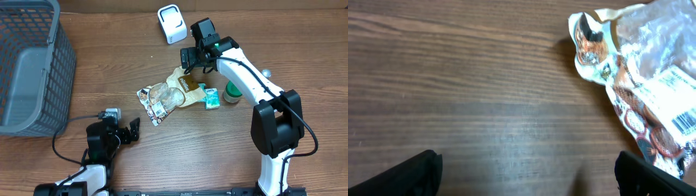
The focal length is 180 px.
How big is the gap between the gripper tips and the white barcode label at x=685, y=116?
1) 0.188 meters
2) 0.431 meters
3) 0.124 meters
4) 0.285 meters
3) 0.124 meters
